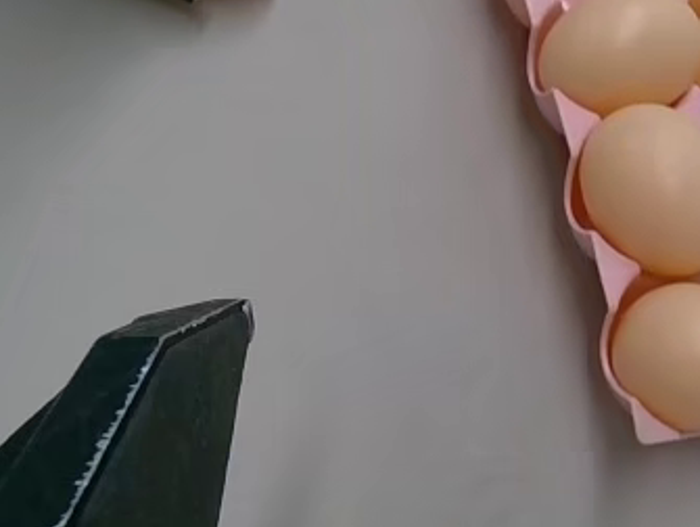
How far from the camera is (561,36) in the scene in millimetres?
237

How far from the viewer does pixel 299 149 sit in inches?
9.59

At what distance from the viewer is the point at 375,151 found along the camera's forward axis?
0.820 feet

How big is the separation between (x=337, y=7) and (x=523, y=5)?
60 millimetres

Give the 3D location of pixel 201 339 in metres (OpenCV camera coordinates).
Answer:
(-0.015, 0.008, 0.085)

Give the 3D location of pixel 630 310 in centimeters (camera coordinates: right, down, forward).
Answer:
(7.4, 1.2, 21.0)

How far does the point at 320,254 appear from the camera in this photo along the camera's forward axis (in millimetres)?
229

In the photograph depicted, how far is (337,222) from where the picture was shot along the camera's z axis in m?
0.24

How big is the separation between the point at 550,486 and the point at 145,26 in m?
0.17

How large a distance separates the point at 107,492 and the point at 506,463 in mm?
165

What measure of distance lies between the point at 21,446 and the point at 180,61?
19.7 cm

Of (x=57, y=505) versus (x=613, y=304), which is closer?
(x=57, y=505)

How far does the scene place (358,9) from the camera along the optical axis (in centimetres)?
27.3

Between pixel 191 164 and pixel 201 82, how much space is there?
28mm

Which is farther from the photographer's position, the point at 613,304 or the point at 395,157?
the point at 395,157

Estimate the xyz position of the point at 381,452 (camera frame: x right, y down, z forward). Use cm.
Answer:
(0.8, 4.7, 20.6)

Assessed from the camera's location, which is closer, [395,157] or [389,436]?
[389,436]

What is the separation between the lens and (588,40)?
0.758ft

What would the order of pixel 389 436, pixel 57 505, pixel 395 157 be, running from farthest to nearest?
pixel 395 157 → pixel 389 436 → pixel 57 505

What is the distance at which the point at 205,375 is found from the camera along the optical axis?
3.43 inches

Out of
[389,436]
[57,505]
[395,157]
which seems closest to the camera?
[57,505]

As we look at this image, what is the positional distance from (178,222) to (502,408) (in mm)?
99

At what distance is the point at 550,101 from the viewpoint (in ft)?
0.79
